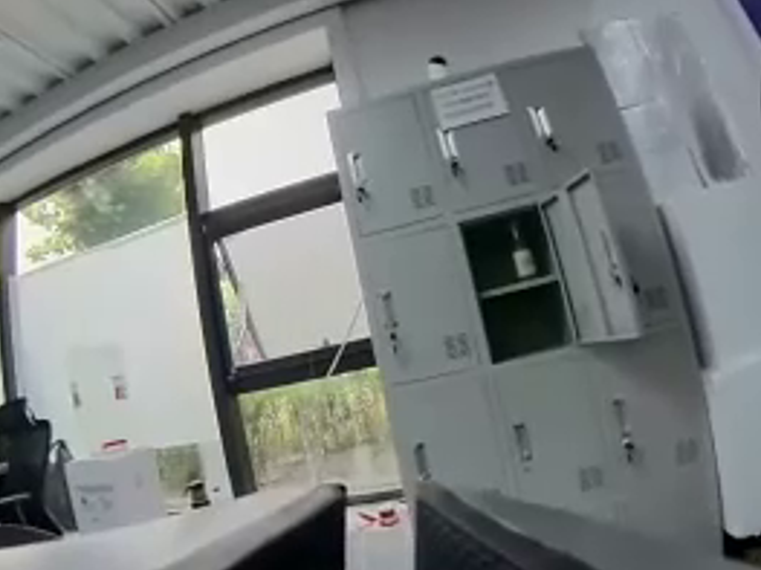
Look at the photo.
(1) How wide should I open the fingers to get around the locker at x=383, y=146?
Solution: 29.7 centimeters
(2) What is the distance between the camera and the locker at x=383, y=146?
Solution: 134.3 centimeters
